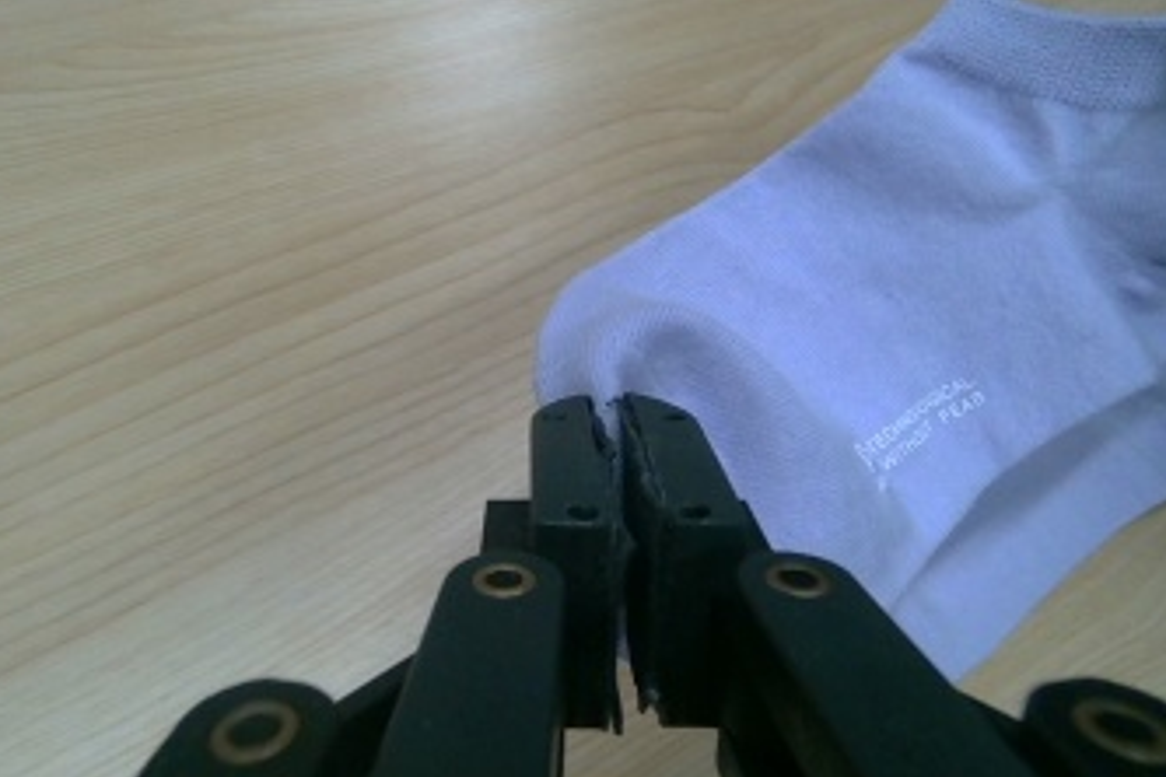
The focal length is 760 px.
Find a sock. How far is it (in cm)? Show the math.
Location: (954, 271)
Endpoints: (808, 133), (1058, 435)
Size in pixels = sqrt((1058 - 808)^2 + (435 - 133)^2) = 392 px
Real size: about 7.7 cm
Depth = focal length * real size / size in pixels = 760 * 7.7 / 392 = 14.9 cm
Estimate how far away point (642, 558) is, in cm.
8.4
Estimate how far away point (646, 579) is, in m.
0.082
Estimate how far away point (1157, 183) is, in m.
0.143
